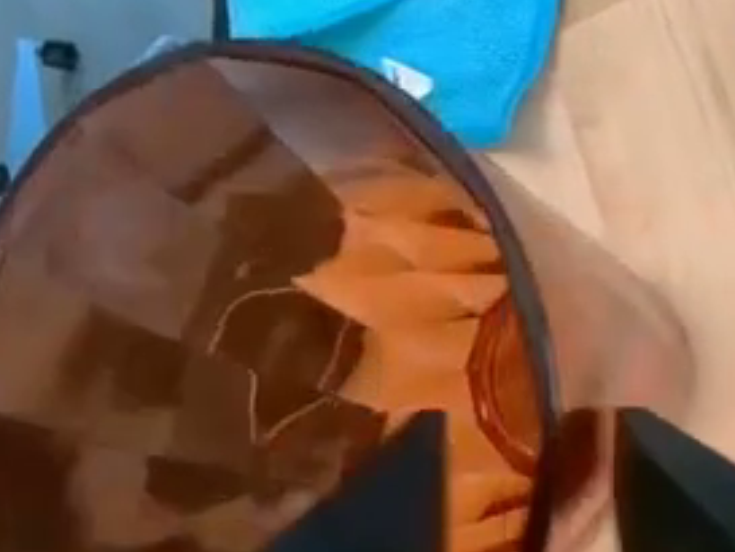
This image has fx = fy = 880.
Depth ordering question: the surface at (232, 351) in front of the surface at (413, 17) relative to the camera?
Yes
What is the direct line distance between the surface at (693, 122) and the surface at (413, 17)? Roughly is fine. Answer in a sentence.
That's roughly 0.10m.
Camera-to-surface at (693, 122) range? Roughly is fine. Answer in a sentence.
I'd estimate 0.24m.
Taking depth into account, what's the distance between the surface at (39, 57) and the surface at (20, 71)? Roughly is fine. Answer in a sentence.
That's roughly 0.05m.
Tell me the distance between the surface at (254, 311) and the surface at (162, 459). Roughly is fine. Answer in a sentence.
They're about 0.03m apart.
